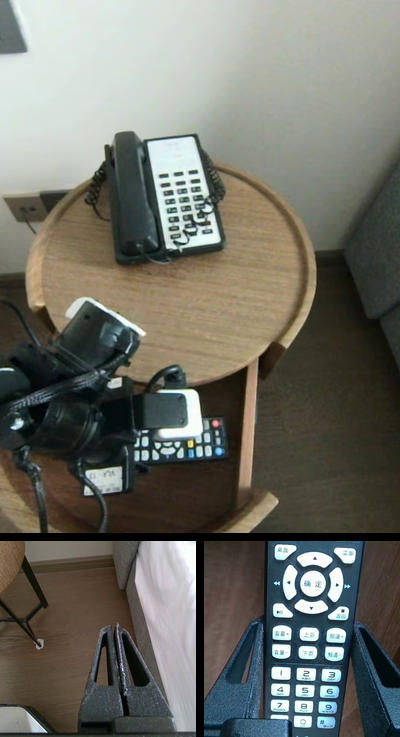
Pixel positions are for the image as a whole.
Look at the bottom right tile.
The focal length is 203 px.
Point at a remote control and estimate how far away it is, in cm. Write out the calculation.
Position in the image: (313, 587)
Opposite edges: (264, 626), (352, 627)
Size in the image = sqrt((352 - 264)^2 + (627 - 626)^2) = 88 px
Physical size ≈ 4.8 cm
Distance from the camera = focal length * physical size / size in the image = 203 * 4.8 / 88 = 11.1 cm
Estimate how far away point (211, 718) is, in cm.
6.5
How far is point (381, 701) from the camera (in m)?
0.07
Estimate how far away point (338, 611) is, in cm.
10.8
